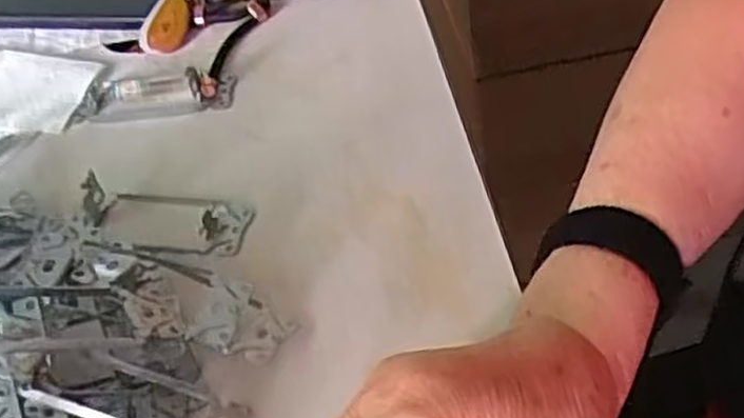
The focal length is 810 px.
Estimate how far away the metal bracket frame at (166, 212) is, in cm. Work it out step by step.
Edge pixels: (82, 201), (246, 237)
Real span ≈ 9.0 cm
Span in pixels = sqrt((246 - 82)^2 + (237 - 201)^2) = 168 px
Depth = focal length * real span / span in pixels = 810 * 9.0 / 168 = 43.4 cm
